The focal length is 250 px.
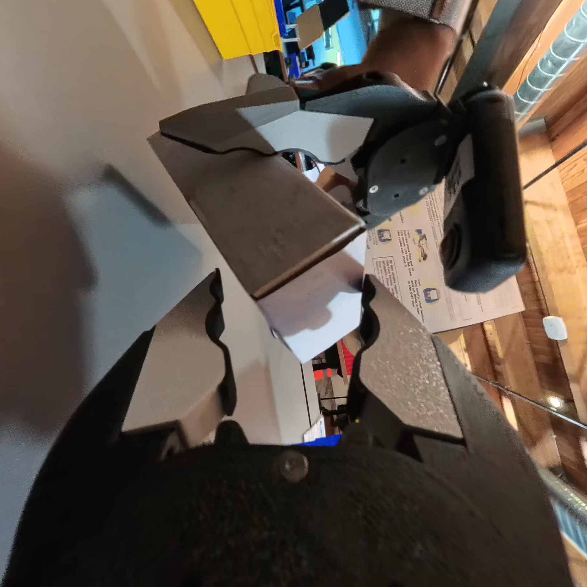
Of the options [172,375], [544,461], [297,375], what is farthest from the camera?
[544,461]

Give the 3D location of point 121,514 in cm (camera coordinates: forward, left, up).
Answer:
(4.3, 3.0, -3.9)

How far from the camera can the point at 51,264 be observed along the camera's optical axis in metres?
0.117

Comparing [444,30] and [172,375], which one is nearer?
[172,375]

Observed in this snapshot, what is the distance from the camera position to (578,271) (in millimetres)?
2706

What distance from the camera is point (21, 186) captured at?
0.362 feet

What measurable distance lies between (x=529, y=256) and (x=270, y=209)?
4782 mm

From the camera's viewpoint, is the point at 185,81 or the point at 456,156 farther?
the point at 185,81

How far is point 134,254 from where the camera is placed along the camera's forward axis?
166 millimetres

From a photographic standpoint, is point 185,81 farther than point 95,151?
Yes

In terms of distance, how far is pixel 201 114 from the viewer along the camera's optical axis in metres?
0.115

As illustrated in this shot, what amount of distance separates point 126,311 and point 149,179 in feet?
0.355

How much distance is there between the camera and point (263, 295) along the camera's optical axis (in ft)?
0.322

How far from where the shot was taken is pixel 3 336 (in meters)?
0.096

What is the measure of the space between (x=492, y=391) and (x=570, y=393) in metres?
1.588

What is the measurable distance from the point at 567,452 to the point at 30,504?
555.8 centimetres

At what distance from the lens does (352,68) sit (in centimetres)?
14.9

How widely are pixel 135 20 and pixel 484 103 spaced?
280 mm

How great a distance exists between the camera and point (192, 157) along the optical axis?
133 millimetres

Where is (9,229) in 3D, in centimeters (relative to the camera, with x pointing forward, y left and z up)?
(10.3, 11.8, 2.6)

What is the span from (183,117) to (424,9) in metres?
0.172

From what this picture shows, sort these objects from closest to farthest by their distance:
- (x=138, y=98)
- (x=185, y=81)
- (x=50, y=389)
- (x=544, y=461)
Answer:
(x=50, y=389) → (x=138, y=98) → (x=185, y=81) → (x=544, y=461)

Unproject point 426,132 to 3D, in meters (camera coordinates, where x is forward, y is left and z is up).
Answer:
(0.137, -0.073, 0.088)
